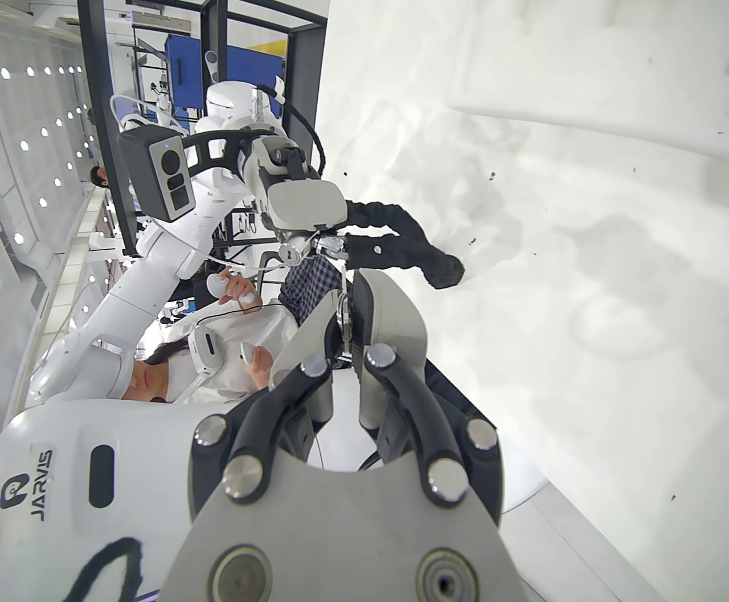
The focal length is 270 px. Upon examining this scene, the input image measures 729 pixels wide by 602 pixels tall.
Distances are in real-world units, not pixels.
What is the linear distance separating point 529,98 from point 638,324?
0.235 m

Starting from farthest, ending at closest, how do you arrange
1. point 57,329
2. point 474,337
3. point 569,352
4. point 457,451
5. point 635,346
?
point 57,329, point 474,337, point 569,352, point 635,346, point 457,451

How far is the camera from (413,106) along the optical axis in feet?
1.302

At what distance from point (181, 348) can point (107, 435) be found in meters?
0.506

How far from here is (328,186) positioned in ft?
0.688

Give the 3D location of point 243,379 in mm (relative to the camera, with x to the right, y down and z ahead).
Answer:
(-328, 266, 775)

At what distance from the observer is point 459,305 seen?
0.394 metres

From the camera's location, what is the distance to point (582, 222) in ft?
0.850

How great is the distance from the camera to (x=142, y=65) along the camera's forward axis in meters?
3.139

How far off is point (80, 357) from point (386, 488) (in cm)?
56.0

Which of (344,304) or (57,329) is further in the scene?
(57,329)

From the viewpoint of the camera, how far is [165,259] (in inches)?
18.00

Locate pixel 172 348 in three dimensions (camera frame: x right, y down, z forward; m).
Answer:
(-0.543, 0.178, 0.783)

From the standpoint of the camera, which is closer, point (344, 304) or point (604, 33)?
point (344, 304)

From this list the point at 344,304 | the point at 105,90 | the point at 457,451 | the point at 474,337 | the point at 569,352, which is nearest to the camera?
the point at 457,451

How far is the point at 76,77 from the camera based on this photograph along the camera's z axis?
11.719ft

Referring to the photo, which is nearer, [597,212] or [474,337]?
[597,212]

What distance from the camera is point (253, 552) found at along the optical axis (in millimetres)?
45

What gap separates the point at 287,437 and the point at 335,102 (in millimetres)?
632

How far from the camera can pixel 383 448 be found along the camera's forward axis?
0.288 ft

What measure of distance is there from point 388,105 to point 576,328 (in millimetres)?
415

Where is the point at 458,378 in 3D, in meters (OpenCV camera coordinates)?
(0.156, 0.141, 0.417)

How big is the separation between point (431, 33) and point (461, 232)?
0.269m
